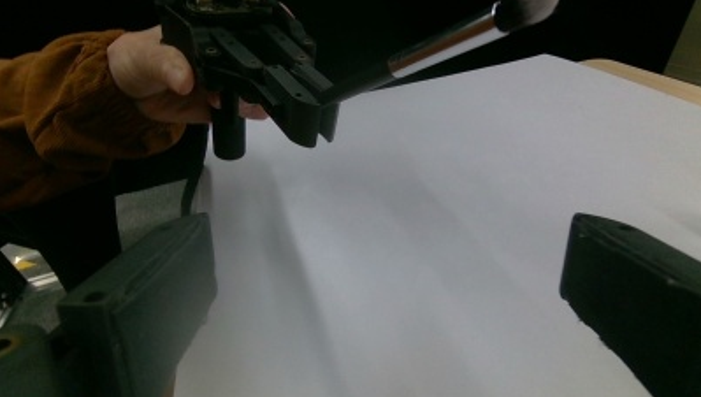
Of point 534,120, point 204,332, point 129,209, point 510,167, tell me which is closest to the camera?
point 204,332

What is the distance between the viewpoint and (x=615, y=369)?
7.18 inches

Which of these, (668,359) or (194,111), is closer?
(668,359)

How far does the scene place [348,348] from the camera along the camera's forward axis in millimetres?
210

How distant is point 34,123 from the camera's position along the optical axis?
0.28 metres

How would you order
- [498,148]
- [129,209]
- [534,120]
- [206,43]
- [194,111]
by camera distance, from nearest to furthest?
[206,43]
[194,111]
[498,148]
[534,120]
[129,209]

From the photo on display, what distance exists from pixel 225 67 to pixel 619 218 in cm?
27.4

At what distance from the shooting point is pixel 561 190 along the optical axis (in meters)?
0.30

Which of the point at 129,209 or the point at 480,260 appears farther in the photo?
the point at 129,209

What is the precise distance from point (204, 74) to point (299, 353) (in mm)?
157

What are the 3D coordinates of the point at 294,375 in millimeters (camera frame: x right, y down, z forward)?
(-30, 94, 202)

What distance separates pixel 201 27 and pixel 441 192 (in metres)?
0.21

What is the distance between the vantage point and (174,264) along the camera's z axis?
71 mm

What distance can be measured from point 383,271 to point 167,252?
0.641 ft

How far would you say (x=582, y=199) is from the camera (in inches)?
11.32

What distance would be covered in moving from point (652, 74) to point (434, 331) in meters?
0.53

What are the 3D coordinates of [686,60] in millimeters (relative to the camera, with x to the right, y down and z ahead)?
(1171, -482, 1317)

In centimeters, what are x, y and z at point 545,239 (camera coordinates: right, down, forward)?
(13.3, 2.8, 25.8)

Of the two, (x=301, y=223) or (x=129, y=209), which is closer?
(x=301, y=223)

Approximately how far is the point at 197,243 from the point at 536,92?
18.72 inches

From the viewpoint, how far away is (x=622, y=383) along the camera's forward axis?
0.18 meters

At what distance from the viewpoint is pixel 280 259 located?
0.904 ft

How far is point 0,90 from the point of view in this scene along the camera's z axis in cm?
28.3
